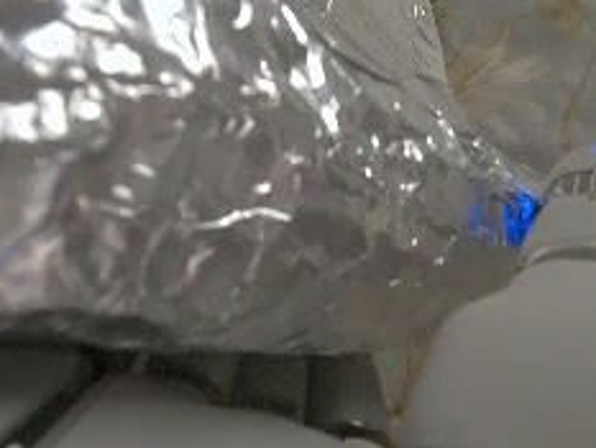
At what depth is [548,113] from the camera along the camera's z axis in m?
0.535

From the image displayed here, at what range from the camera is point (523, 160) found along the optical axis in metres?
0.537

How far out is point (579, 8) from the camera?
1.783 ft

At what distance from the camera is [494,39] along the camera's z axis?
1.889 ft

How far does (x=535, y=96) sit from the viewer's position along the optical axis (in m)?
0.545
